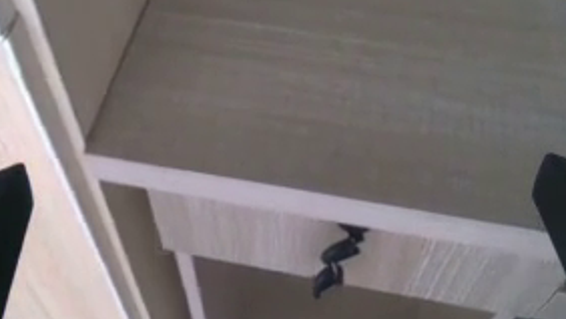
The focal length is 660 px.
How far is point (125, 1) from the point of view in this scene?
0.417 m

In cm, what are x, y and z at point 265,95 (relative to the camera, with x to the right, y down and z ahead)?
(-1.1, -3.9, 40.9)

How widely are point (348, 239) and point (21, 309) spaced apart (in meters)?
0.334

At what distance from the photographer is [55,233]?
0.442m

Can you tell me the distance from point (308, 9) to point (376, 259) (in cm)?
17.5

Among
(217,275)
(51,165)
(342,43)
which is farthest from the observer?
(217,275)

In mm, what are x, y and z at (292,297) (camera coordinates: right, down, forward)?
(11, 193, 907)

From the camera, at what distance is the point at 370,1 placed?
463 millimetres

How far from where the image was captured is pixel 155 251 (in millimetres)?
545

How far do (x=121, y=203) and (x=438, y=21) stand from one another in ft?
0.810

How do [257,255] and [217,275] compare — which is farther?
[217,275]

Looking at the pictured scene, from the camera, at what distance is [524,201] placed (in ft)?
1.211

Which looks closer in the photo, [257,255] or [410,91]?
[410,91]

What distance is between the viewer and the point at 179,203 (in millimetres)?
433

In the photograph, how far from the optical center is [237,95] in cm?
40.9

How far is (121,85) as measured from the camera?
1.352 feet

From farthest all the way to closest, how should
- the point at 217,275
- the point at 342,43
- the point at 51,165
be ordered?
the point at 217,275
the point at 342,43
the point at 51,165

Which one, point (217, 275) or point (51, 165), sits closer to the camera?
point (51, 165)

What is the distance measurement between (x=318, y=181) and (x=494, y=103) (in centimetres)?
12.3

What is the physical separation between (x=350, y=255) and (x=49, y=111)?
0.200m

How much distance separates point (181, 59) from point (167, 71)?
13mm

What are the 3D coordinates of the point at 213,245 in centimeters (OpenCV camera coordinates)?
(-5.1, 6.4, 47.4)

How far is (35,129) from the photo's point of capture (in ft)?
1.140
